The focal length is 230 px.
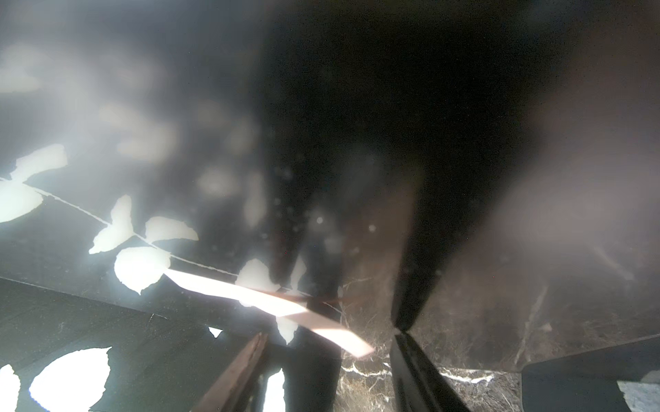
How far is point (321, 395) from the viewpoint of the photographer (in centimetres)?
47.7

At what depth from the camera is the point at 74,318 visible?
336 millimetres

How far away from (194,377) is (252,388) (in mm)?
427

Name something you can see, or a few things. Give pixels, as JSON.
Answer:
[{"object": "sticky note", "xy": [271, 299]}]

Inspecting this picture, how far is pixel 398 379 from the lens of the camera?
0.085 m

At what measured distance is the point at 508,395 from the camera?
24.4 cm

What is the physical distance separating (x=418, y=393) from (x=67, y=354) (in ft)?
1.602

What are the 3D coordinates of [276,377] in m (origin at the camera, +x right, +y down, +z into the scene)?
(-0.098, 0.306, 0.454)

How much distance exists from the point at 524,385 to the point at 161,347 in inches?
19.47

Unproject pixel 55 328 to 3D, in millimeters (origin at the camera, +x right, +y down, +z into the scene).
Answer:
(-382, 154, 324)

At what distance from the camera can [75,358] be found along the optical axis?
1.072 feet

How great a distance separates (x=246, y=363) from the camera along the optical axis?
0.074 m

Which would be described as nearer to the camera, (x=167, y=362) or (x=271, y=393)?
(x=167, y=362)

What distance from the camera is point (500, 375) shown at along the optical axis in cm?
25.4

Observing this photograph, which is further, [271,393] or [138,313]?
[271,393]

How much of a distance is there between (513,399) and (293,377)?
14.68 inches

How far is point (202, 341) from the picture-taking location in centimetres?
40.9
